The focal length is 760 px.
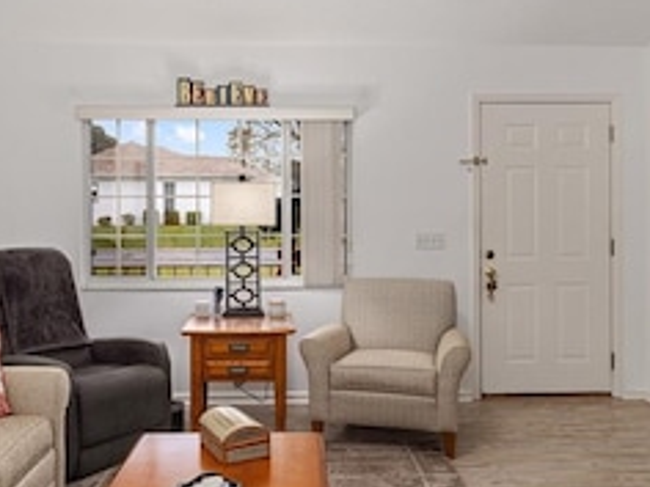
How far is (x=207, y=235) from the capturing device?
503 cm

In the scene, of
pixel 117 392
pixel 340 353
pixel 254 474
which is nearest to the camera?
pixel 254 474

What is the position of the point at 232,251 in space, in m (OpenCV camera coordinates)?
(-0.62, 0.05, 4.96)

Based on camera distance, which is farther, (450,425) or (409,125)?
(409,125)

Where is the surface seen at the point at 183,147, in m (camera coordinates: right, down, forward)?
(-0.95, -0.64, 4.95)

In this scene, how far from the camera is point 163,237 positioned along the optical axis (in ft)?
16.4

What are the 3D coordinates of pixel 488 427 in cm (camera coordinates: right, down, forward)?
(94, 107, 448)

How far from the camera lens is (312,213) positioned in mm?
4921

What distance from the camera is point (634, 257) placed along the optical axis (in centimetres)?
506

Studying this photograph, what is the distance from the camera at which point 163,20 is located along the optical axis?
177 inches

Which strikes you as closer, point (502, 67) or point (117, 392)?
point (117, 392)

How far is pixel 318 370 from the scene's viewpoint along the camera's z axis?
412 centimetres

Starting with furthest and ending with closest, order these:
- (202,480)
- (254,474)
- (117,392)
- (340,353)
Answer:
1. (340,353)
2. (117,392)
3. (254,474)
4. (202,480)

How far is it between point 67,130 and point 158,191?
70 cm

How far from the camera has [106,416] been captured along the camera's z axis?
11.7 ft

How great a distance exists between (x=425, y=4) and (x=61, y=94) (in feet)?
7.79

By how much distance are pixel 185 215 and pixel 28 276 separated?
4.04ft

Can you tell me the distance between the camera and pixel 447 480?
3616mm

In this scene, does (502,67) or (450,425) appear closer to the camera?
(450,425)

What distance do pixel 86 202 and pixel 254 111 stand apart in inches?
49.3

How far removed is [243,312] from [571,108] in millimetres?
2537

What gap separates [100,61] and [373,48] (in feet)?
5.81

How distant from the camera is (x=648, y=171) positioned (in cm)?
502
